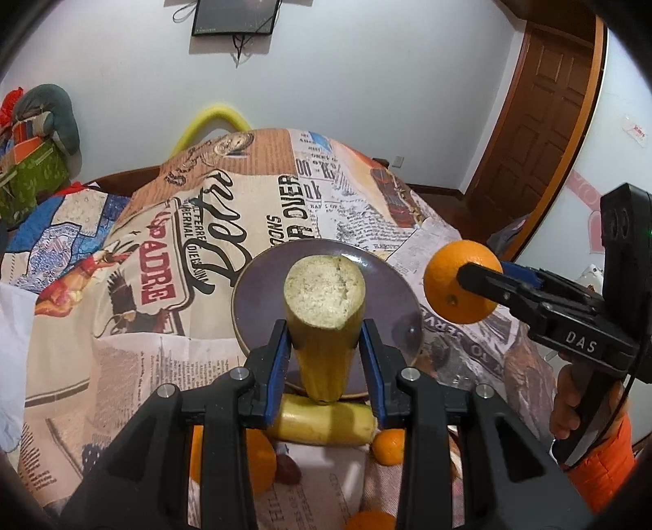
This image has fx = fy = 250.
Which is at less depth: the spot at pixel column 300, row 453 or the spot at pixel column 305, row 109?
Answer: The spot at pixel column 300, row 453 is closer to the camera.
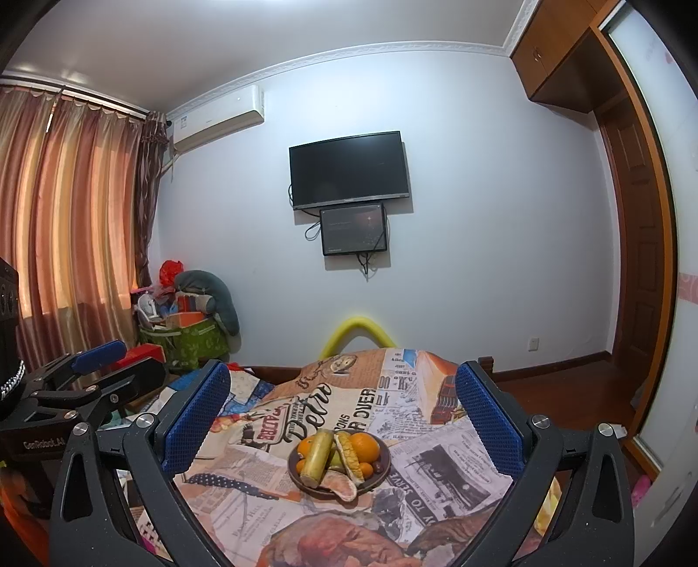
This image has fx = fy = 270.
Which is at less depth: the spot at pixel column 534, row 397 or the spot at pixel column 169, row 171?
Answer: The spot at pixel column 534, row 397 is closer to the camera.
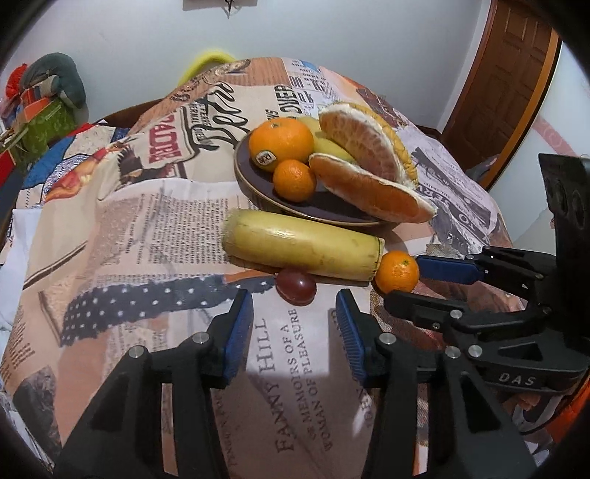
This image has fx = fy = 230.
Which is at less depth: the spot at pixel column 120, row 254 or the spot at pixel column 232, row 412?
Answer: The spot at pixel column 232, row 412 is closer to the camera.
